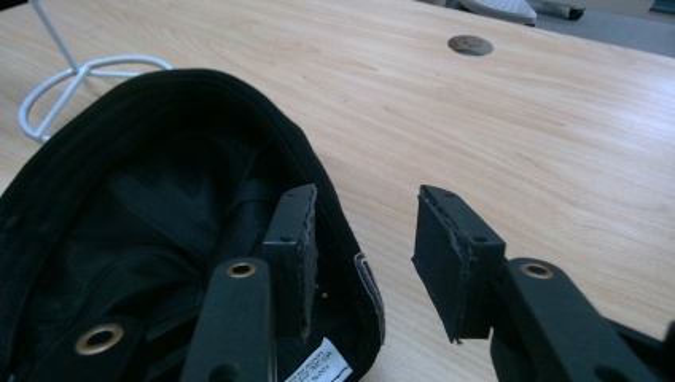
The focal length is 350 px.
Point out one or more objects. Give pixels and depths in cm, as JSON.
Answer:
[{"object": "grommet", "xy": [468, 45], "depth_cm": 38.0}, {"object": "cap", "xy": [144, 231], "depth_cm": 19.2}]

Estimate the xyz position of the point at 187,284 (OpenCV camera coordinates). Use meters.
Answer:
(-0.077, 0.048, 0.178)

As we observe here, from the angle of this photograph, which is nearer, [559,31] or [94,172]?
[94,172]

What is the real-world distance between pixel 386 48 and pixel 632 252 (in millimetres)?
285

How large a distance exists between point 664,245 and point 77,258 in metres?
0.343

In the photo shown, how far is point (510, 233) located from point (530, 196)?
39 millimetres

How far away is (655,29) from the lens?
1.524 metres

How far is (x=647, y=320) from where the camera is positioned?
18.0 centimetres

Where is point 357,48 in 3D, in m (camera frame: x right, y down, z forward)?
(0.023, -0.156, 0.375)

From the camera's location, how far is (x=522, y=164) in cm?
25.6

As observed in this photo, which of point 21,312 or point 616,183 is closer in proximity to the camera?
point 21,312

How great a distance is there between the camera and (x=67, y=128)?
0.602 feet

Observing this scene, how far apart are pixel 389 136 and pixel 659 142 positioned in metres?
0.214

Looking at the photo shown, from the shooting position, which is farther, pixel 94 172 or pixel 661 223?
pixel 661 223

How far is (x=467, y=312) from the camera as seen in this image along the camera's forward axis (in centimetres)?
7.7

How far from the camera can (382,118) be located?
29.4 centimetres

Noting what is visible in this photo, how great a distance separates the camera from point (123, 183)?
199 millimetres

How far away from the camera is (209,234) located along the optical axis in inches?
7.49
